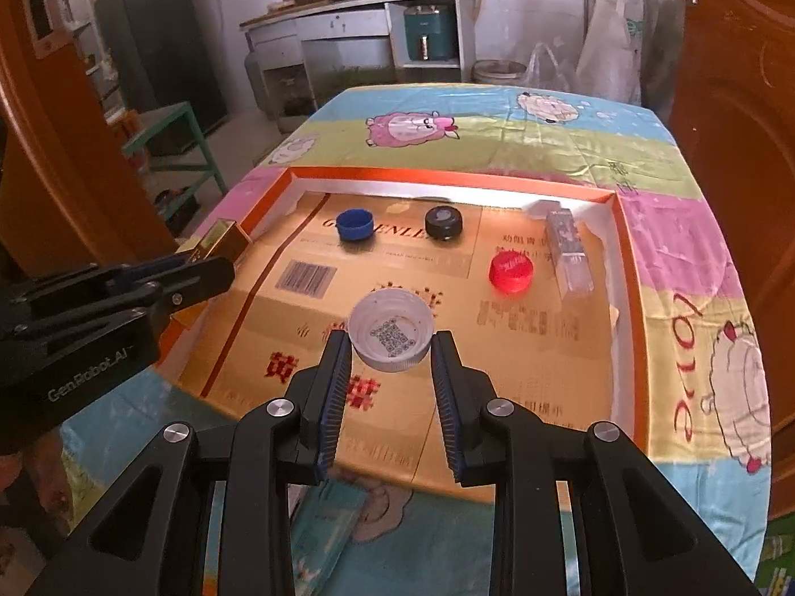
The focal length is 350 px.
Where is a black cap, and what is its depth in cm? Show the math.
Position in the image: (443, 220)
Edge pixels: (424, 222), (462, 222)
Span in pixels = 462 - 424 = 38 px
True span ≈ 2.9 cm
Distance = focal length × true span / span in pixels = 350 × 2.9 / 38 = 26.7 cm
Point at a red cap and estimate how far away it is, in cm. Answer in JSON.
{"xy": [512, 269], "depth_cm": 22.2}
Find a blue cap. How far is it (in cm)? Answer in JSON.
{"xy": [354, 223], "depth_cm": 28.6}
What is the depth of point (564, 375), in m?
0.178
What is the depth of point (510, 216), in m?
0.280
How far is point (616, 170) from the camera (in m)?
0.314
